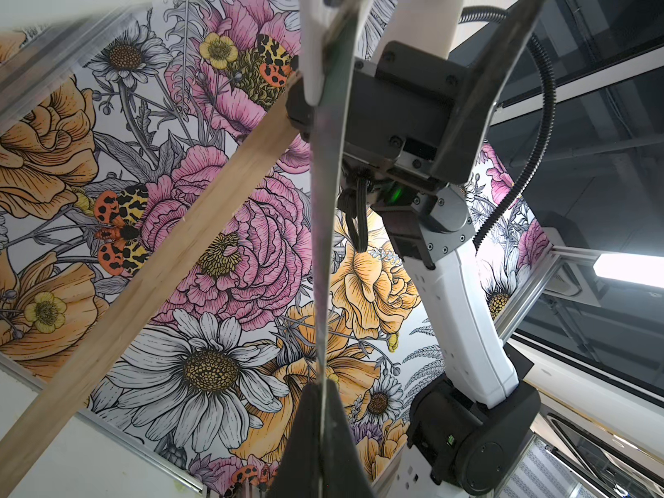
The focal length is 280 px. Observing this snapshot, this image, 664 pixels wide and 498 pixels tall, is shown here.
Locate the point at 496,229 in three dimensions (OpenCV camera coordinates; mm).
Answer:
(442, -50, 767)

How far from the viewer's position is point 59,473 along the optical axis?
348mm

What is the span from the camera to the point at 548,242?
33.00 inches

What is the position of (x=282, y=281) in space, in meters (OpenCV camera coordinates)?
(-0.105, 0.064, 0.590)

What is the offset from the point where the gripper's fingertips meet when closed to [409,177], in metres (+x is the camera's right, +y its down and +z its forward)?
(0.054, -0.092, 0.088)

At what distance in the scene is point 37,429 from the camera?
0.669 ft

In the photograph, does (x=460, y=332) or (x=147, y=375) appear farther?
(x=147, y=375)

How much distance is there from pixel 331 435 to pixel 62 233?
60.2 centimetres

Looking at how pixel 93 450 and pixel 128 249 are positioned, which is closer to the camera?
pixel 93 450

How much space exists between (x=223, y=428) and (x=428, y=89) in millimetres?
664

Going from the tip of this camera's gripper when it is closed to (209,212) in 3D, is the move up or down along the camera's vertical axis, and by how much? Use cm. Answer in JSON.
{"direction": "up", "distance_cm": 7.5}

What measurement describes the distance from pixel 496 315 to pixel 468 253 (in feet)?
2.103

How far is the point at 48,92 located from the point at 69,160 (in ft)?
0.331

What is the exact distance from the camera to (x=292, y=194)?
1.886 feet

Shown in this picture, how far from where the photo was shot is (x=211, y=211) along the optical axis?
21.9 cm

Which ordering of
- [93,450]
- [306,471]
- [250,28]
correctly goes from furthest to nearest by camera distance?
1. [250,28]
2. [93,450]
3. [306,471]

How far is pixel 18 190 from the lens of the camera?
0.432 metres

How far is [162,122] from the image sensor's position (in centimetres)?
48.7

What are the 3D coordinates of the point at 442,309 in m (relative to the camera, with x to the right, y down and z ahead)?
(0.110, 0.056, 0.284)

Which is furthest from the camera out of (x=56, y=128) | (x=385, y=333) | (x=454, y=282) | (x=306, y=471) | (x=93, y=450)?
(x=385, y=333)

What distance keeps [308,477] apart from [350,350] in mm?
623

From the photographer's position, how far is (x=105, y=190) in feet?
1.545

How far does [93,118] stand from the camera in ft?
1.490

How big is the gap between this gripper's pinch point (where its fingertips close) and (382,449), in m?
0.758

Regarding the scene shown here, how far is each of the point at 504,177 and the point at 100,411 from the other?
3.372 feet

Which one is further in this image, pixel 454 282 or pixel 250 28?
pixel 250 28

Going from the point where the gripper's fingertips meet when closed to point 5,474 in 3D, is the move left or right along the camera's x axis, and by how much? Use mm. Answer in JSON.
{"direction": "left", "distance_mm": 239}
